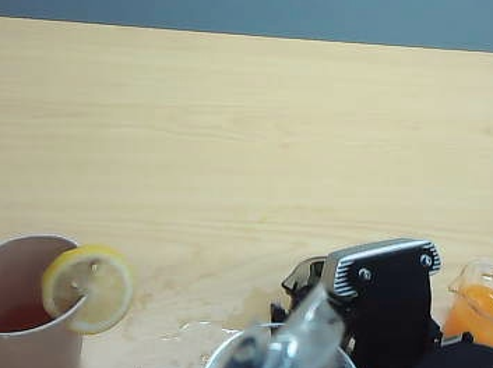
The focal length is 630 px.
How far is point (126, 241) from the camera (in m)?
0.530
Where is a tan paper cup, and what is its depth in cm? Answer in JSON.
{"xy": [34, 360], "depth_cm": 37.4}
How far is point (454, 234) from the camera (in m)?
0.607
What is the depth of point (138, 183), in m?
0.587
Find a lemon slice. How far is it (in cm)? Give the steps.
Position in the image: (92, 272)
Edges: (87, 246), (87, 333)
Apparent span = 333 - 246 = 87 px
True span ~ 5.1 cm
Distance from the camera = focal length * true span / apparent span = 630 * 5.1 / 87 = 36.9 cm
